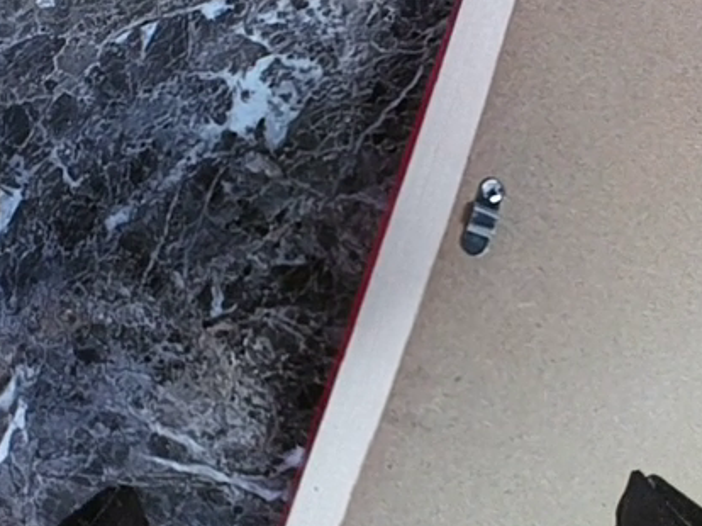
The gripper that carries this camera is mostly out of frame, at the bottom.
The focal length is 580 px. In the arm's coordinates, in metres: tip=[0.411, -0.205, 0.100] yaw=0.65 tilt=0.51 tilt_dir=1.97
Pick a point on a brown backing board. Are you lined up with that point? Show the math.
Brown backing board: at (692, 306)
Going straight down, the gripper lands at: (351, 426)
Error right in the picture: about 0.118 m
Error up in the picture: about 0.027 m
Picture right, in the arm's axes = (cos(yaw), sin(yaw)) = (cos(0.65), sin(0.65)) = (0.796, 0.605)
Picture up, in the arm's axes = (-sin(yaw), cos(yaw)) = (-0.605, 0.796)
Move = error right * picture right + error up * picture up = 0.118 * (0.796, 0.605) + 0.027 * (-0.605, 0.796) = (0.078, 0.093) m
New position = tip + move = (0.411, -0.205) + (0.078, 0.093) = (0.489, -0.112) m
Distance to move = sqrt(0.078^2 + 0.093^2) = 0.121 m
Lined up (within 0.02 m)? 0.121 >= 0.02, so no
